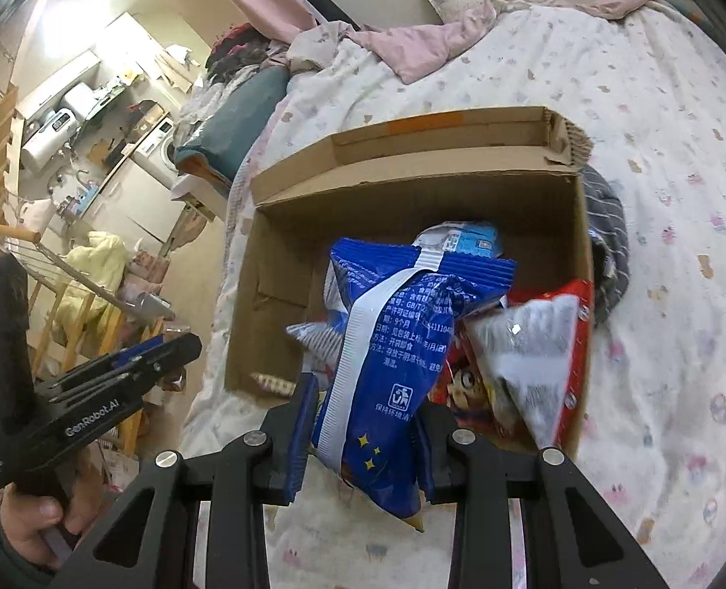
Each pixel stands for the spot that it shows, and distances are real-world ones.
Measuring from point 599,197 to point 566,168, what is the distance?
0.11 meters

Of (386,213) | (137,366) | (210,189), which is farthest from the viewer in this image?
(210,189)

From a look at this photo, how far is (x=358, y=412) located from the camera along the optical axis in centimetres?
8.6

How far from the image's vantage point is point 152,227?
6.823 ft

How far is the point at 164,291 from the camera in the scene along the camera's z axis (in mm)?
1828

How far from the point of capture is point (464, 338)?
222 mm

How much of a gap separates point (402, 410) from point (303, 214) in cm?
23.6

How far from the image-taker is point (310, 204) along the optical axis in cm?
26.0

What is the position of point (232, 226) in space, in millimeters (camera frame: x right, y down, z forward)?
(-240, -127, 517)

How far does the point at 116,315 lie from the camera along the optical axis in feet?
4.13

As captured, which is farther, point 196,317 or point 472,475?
point 196,317

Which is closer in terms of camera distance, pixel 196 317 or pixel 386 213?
pixel 386 213

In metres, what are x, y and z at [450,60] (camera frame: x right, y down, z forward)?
(0.209, -0.558, 0.542)

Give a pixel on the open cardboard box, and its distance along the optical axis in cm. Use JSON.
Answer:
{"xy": [421, 174], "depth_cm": 19.9}

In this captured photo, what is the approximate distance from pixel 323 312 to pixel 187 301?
1.57 meters

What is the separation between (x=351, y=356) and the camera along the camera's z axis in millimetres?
90

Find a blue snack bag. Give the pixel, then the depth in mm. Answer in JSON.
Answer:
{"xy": [396, 351], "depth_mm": 86}

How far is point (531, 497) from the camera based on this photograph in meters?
0.06

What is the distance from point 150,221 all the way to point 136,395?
2657 mm
